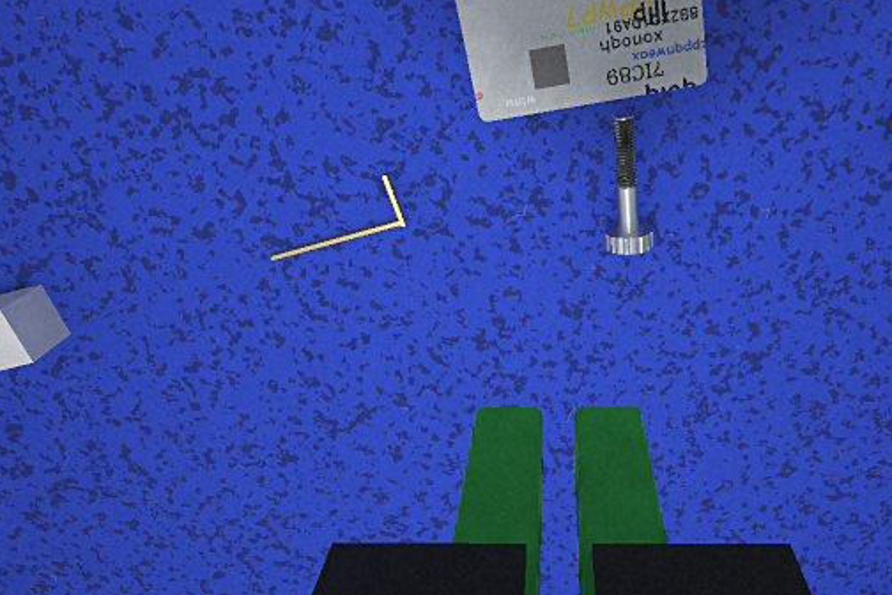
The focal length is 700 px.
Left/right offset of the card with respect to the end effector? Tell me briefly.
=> Roughly 0.9 centimetres right.
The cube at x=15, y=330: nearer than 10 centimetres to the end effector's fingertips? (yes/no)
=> No
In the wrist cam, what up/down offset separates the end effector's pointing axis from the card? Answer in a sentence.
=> Shift 4.2 centimetres up to line up.
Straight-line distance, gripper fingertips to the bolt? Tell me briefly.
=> approx 18.3 centimetres
